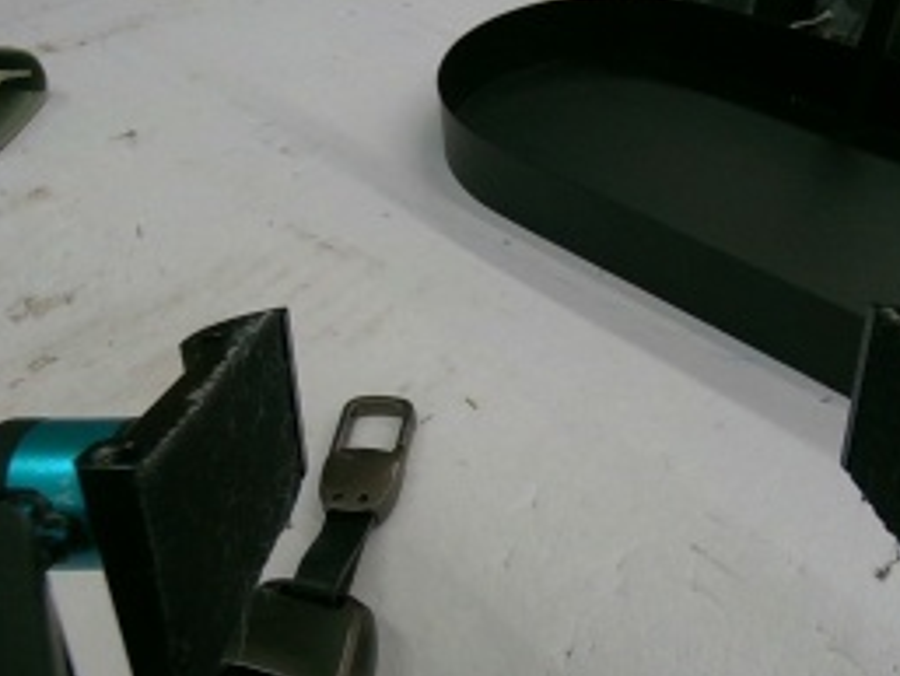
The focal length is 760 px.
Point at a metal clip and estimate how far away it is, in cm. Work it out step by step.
Pixel: (358, 485)
Opposite edges: (332, 446), (404, 464)
Span in the image = √((404 - 332)² + (464 - 446)²) = 74 px
Actual span ≈ 2.1 cm
Depth = focal length × actual span / span in the image = 760 × 2.1 / 74 = 21.6 cm
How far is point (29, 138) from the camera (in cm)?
33.9
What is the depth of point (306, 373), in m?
0.23
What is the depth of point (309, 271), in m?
0.27
